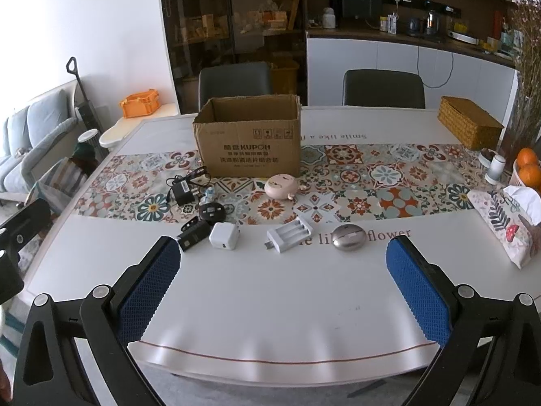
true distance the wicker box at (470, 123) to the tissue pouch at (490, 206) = 14.3 inches.
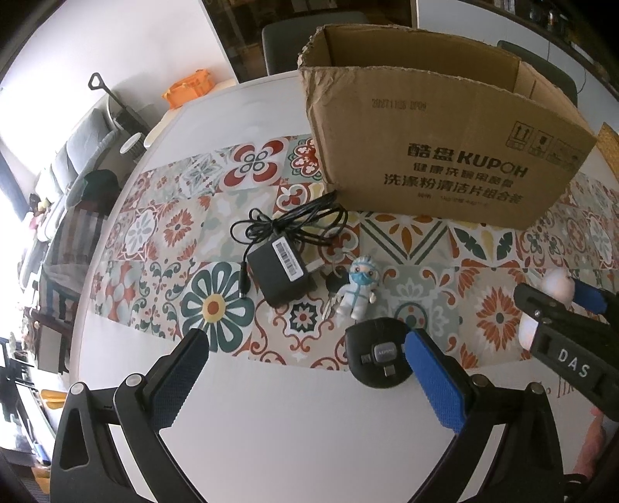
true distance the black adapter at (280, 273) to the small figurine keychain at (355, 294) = 2.4 inches.
